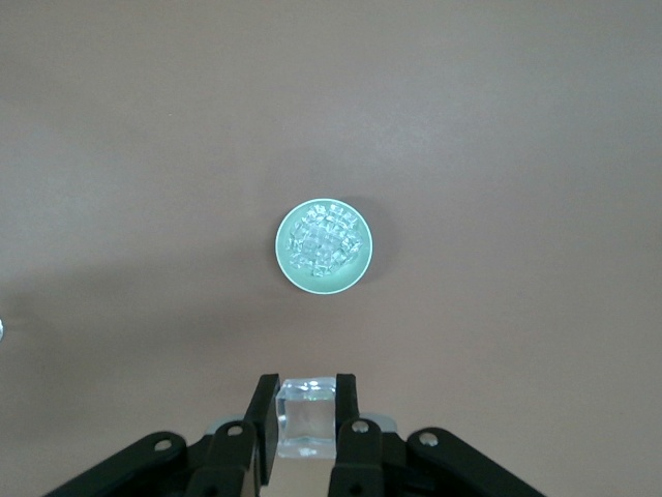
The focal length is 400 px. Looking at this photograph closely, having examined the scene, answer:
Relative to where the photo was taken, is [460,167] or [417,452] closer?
[417,452]

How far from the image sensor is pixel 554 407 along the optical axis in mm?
649

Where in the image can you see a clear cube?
(308, 420)

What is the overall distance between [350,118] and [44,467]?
767mm

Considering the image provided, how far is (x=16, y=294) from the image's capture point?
0.627 m

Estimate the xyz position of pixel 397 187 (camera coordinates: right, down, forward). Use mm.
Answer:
(95, -92, 594)

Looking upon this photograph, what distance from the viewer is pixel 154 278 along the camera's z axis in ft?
2.035

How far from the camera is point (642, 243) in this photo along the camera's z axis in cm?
60.3

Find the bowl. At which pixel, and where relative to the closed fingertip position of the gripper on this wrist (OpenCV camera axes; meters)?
(284, 264), offset (-0.058, -0.039, 0.408)

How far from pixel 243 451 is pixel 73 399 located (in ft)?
2.323

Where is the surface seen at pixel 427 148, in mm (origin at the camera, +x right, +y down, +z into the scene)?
(138, -148, 584)

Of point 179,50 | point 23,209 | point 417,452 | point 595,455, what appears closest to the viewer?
point 417,452

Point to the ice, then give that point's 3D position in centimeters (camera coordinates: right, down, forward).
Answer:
(323, 243), at (-1.5, -0.9, 58.0)

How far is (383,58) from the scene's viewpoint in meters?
0.565

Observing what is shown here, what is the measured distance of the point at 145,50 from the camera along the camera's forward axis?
22.30 inches

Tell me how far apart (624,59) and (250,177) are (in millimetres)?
559

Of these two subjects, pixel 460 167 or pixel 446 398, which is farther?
pixel 446 398

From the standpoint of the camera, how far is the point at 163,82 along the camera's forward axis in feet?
1.881

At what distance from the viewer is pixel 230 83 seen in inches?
22.54

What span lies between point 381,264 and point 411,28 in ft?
1.114
